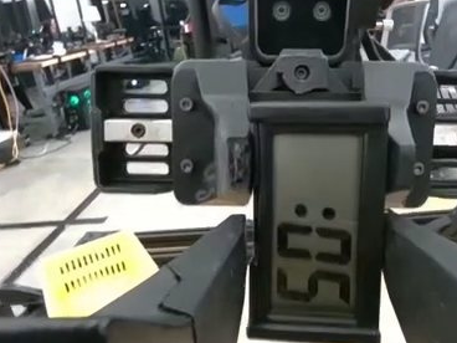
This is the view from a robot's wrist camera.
How far apart are the jaw tips and the black-framed rectangle @ (313, 234)? Use a full sentence.
Answer: Measured at the fingertips, my distance to the black-framed rectangle @ (313, 234) is 0.7 centimeters.
